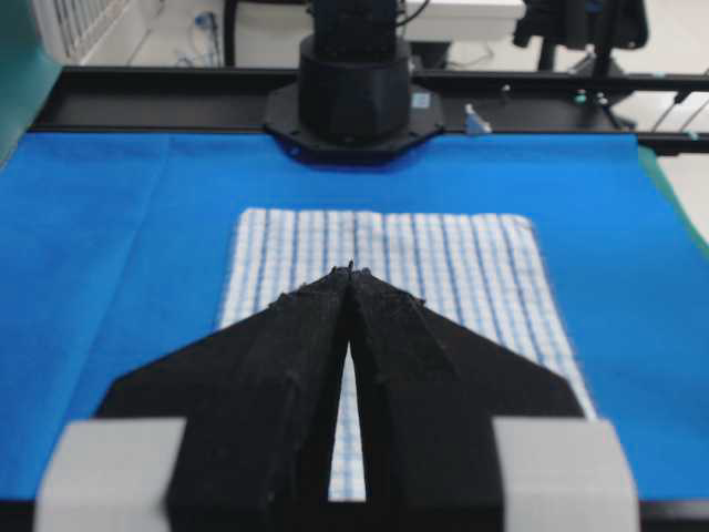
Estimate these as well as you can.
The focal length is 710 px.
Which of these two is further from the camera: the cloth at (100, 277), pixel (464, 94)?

pixel (464, 94)

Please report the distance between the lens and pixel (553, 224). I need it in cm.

61.7 centimetres

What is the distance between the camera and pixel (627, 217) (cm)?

63.1 centimetres

